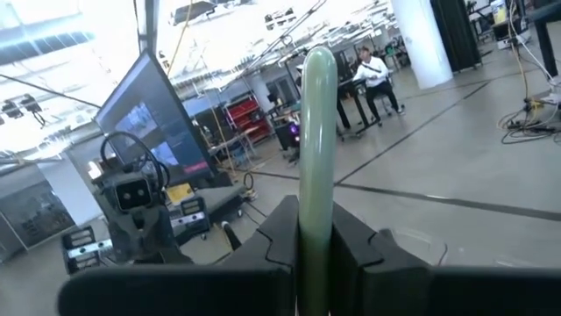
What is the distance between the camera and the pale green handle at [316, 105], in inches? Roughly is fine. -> approximately 3 in
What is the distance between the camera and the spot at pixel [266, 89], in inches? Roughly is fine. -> approximately 218 in
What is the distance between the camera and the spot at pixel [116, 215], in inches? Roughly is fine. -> approximately 15 in
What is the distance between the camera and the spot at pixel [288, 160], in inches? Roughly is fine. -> approximately 211 in
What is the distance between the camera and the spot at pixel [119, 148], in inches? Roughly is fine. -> approximately 45 in
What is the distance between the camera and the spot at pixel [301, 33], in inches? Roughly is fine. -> approximately 214 in
